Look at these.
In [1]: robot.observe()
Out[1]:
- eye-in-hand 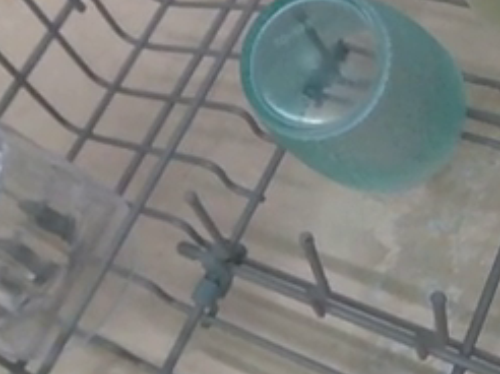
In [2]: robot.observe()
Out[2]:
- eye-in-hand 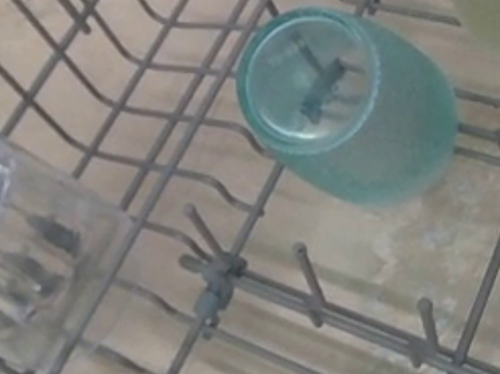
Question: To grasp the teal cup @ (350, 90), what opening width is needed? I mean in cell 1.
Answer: around 2.5 in

